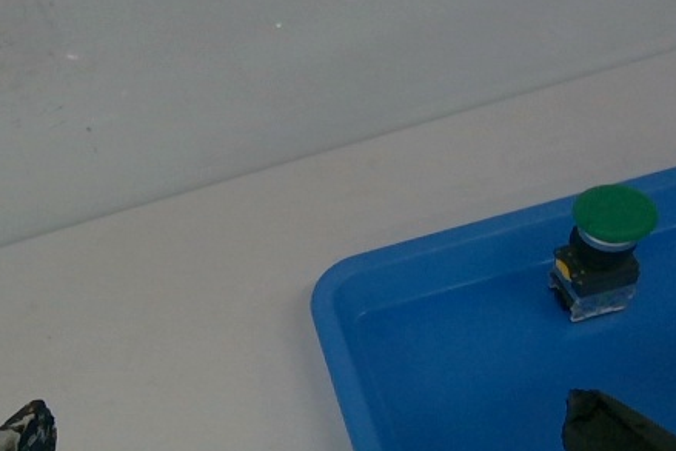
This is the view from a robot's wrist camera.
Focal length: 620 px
From the wrist camera view, how far is the shallow blue tray from the fingertips? Reply in plain English.
Answer:
The gap between the jaw tips and the shallow blue tray is about 27.8 cm.
Let me know the depth of the green button. Reply in plain English.
Answer:
From the lens, the green button is about 30.8 cm away.
Is the target, the green button, left or right of where the fingers are? Reply in plain English.
Answer:
Relative to the end effector, the green button falls on the right.
